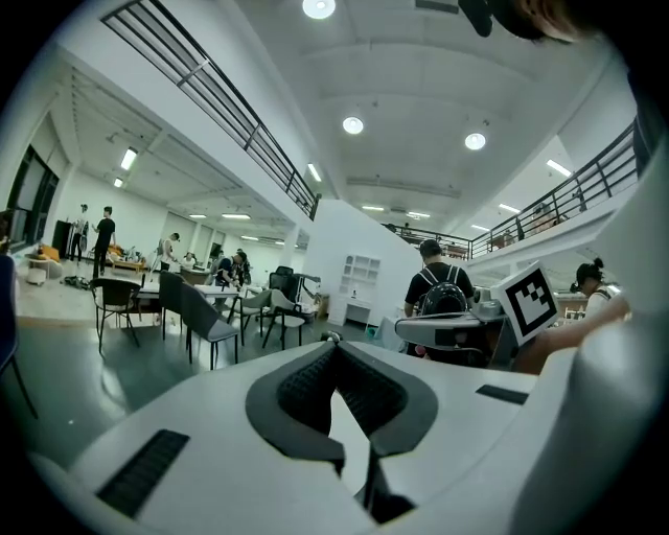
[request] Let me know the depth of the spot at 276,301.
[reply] 2.14 metres
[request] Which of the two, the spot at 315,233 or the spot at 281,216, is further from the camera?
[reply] The spot at 315,233
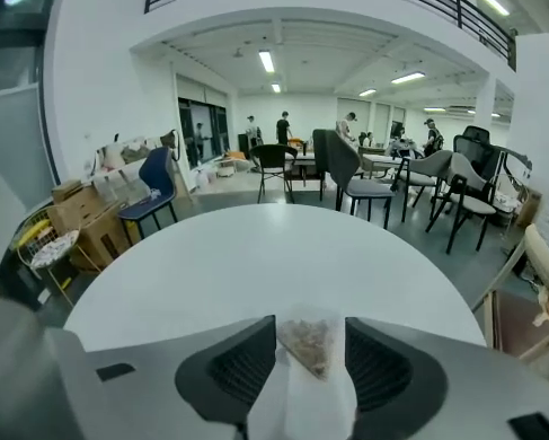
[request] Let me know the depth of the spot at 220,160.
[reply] 5.17 metres
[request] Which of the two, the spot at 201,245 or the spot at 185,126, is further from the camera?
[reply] The spot at 185,126
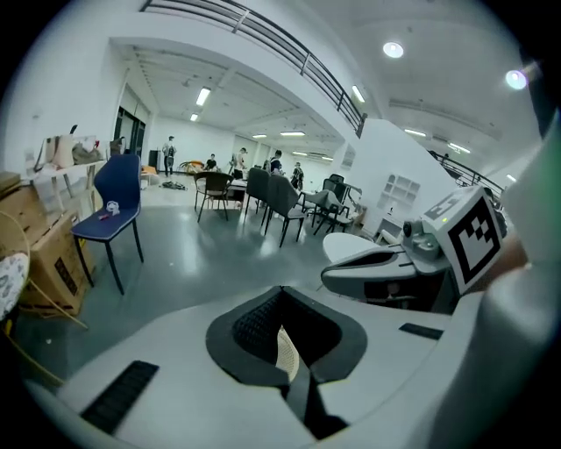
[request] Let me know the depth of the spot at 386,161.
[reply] 3.50 metres
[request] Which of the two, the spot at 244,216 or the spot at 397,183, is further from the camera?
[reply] The spot at 397,183
